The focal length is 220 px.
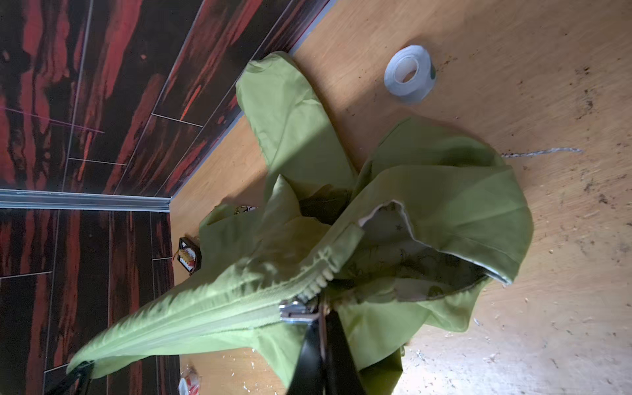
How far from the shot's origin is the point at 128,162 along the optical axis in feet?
2.020

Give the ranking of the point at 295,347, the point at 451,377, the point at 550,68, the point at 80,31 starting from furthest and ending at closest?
the point at 80,31 > the point at 451,377 > the point at 550,68 > the point at 295,347

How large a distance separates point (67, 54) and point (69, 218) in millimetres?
569

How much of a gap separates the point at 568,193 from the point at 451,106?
12.9cm

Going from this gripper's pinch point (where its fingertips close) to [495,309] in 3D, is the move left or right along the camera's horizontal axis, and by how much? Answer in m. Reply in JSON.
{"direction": "right", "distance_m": 0.172}

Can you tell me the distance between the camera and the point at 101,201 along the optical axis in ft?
2.391

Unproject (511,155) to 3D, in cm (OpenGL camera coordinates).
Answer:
(18.6, 3.6, -21.6)

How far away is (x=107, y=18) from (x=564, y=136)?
579 mm

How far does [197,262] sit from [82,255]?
1.273ft

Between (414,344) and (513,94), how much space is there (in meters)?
0.274

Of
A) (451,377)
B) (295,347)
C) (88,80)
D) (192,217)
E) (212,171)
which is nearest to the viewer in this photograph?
(295,347)

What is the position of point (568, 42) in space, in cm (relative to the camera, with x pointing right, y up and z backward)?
(22.0, 12.8, -19.6)

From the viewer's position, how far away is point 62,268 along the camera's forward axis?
0.630m

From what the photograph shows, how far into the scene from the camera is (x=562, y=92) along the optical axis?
0.197 m

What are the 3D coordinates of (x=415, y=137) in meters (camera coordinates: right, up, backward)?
(0.105, 0.061, -0.248)

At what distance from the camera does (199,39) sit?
389 millimetres

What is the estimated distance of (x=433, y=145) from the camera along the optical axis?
234mm

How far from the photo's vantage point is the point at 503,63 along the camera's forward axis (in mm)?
224

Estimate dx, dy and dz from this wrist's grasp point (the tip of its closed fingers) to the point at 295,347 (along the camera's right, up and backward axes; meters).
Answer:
(-0.020, -0.064, -0.082)

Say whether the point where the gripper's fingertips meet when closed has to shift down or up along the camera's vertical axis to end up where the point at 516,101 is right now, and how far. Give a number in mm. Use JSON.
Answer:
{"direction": "up", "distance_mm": 137}

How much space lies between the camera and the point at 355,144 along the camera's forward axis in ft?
1.077

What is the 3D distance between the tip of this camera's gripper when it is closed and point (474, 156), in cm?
21.1

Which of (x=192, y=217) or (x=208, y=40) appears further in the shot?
(x=192, y=217)

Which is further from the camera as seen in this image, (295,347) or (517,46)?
(517,46)

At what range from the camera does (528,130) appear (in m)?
0.210

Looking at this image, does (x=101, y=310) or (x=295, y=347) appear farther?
(x=101, y=310)

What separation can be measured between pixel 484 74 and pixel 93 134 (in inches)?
28.87
